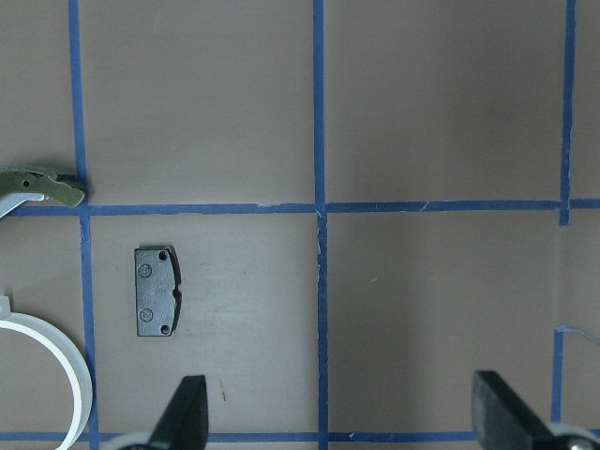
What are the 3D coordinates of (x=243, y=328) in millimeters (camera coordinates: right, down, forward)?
(-63, 107, 445)

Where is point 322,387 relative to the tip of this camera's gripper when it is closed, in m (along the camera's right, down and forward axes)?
(0.008, 0.111, 0.289)

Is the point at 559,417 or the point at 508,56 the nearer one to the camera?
the point at 508,56

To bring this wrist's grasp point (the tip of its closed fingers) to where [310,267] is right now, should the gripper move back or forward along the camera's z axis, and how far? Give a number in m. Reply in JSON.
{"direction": "forward", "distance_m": 0.280}

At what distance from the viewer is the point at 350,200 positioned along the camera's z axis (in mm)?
434

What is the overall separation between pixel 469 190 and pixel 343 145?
0.133 metres

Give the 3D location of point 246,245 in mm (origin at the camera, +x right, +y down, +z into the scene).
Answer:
(-59, 21, 439)

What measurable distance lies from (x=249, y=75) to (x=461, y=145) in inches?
8.67

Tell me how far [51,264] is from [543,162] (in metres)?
0.506

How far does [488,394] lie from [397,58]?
0.362 meters

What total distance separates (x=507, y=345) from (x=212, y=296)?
306mm

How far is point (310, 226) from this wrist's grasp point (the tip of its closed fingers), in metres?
0.282

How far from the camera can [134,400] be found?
0.452m

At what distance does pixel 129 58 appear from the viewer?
0.426m

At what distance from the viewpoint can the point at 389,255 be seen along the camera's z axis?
1.438 feet

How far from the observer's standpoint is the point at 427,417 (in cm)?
45.1

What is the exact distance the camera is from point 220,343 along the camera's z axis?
1.466 feet

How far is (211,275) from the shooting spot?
17.38 inches

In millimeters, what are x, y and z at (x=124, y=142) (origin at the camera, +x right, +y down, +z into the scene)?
(-180, -81, 433)

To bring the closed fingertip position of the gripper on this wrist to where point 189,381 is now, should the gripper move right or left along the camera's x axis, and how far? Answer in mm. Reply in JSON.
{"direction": "left", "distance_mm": 48}

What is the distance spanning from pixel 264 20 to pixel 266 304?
28.1 centimetres

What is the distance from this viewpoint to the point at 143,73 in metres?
0.427

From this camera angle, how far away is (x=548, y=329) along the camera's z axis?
1.451ft
